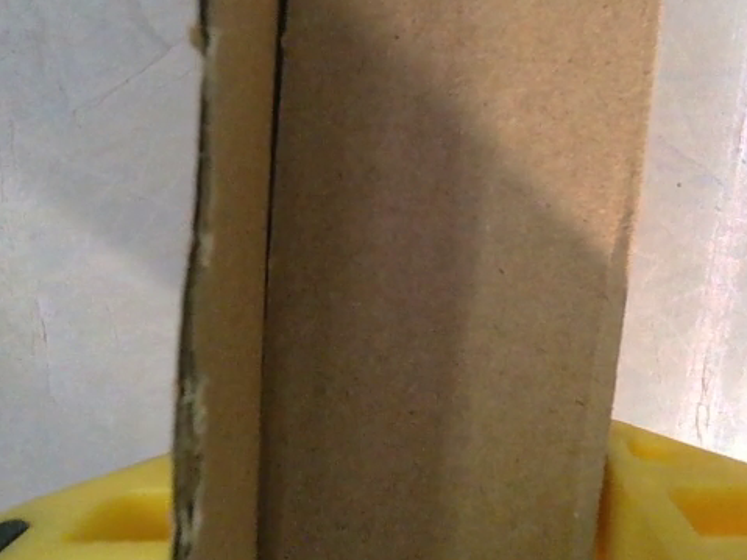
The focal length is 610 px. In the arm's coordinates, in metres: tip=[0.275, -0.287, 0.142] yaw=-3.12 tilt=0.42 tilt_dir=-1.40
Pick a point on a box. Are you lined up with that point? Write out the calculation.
Box: pixel (434, 237)
Spot straight below the gripper: (429, 455)
Offset right in the image ≈ 0.003 m
Offset up in the image ≈ 0.035 m
Image right, in the arm's axes = (cos(yaw), sin(yaw)) = (cos(-3.12), sin(-3.12)) = (-1.000, -0.022)
Image up, in the arm's axes = (-sin(yaw), cos(yaw)) = (0.022, -1.000)
Move = offset right × image right + offset up × image up = 0.003 × (-1.000, -0.022) + 0.035 × (0.022, -1.000) = (-0.002, -0.035) m
Goal = tip + move = (0.275, -0.287) + (-0.002, -0.035) = (0.273, -0.322) m
Distance to move = √((-0.002)² + (-0.035)²) = 0.035 m
Lined up (within 0.02 m)? 0.035 ≥ 0.02, so no
